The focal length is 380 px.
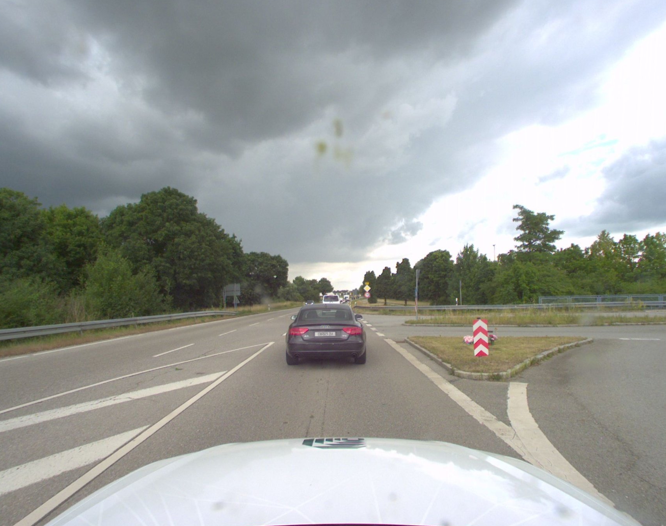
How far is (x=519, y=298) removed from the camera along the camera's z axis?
34168 mm

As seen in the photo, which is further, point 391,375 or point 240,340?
point 240,340

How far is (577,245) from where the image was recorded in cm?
5441

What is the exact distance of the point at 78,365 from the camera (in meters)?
8.69

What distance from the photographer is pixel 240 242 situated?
49.4 meters

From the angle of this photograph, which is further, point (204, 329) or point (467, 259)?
point (467, 259)

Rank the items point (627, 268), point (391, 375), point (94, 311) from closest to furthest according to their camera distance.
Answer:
point (391, 375) → point (94, 311) → point (627, 268)

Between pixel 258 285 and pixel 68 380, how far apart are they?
2320 inches

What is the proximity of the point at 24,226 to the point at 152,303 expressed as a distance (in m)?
12.8

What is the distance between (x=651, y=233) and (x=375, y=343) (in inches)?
1919

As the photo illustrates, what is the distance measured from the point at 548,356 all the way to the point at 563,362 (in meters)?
0.52

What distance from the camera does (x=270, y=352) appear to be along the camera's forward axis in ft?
34.8

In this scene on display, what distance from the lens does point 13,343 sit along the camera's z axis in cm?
1153

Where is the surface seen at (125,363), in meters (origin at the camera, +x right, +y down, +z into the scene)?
(-5.07, 2.43, 8.94)

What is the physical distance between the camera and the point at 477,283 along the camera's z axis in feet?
144

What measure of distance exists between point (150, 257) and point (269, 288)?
34.6m

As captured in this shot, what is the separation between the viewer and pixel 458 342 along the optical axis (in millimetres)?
11660

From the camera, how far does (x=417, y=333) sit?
618 inches

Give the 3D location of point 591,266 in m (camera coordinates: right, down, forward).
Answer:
(34.72, 0.68, 51.44)

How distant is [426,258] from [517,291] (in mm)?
31526

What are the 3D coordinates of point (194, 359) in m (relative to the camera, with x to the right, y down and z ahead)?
(-3.58, 2.47, 9.48)

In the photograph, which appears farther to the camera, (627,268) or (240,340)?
(627,268)

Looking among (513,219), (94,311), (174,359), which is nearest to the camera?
(174,359)
